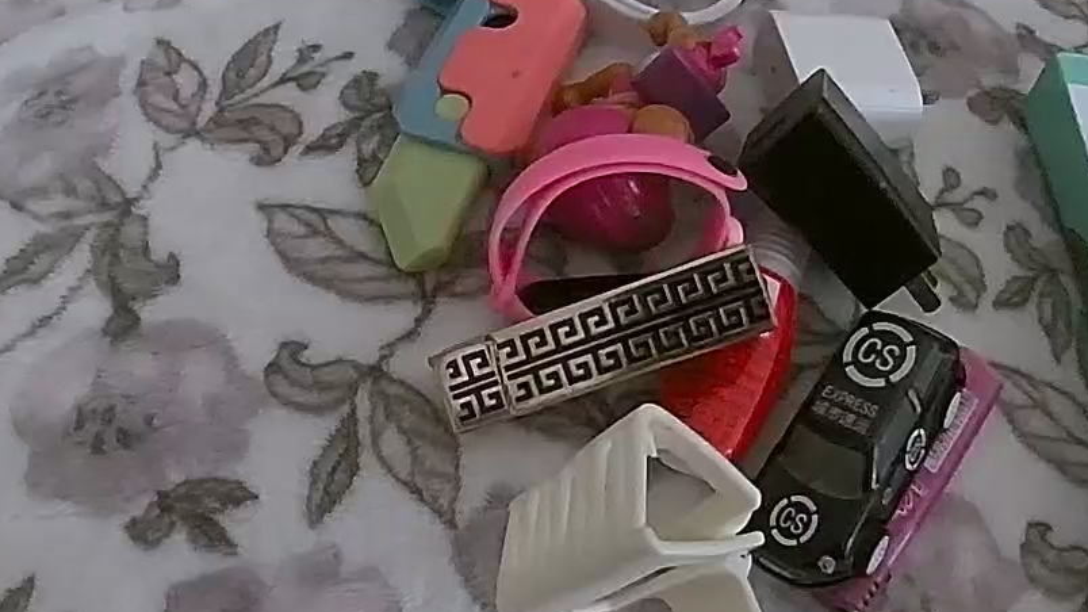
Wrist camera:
1. If the picture were gradually cropped from its left side, which of the black toy car at column 868, row 423 or the patterned black-and-silver bar at column 696, row 308 would survive longer?
[A] the black toy car [B] the patterned black-and-silver bar
A
2. Should a centred tool travel towards or away from the left side of the frame to grab the black toy car at column 868, row 423?
[A] away from [B] towards
A
